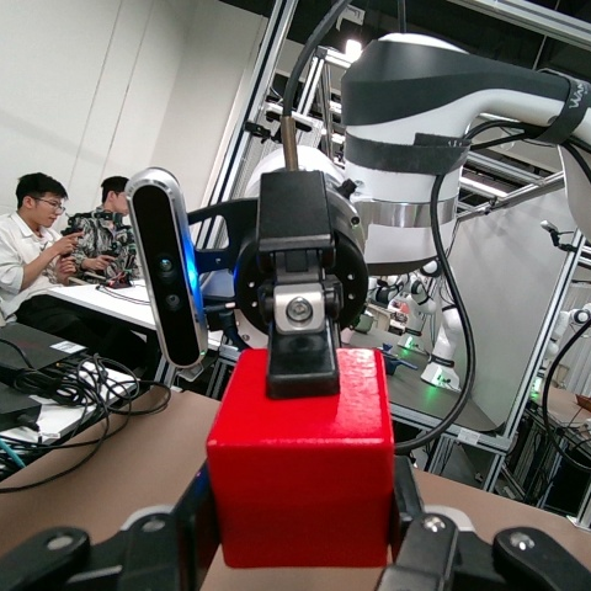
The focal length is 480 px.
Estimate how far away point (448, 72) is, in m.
0.327
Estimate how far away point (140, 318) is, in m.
1.901
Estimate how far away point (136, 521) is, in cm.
11.4
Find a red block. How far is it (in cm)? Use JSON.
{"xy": [301, 467], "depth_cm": 12.6}
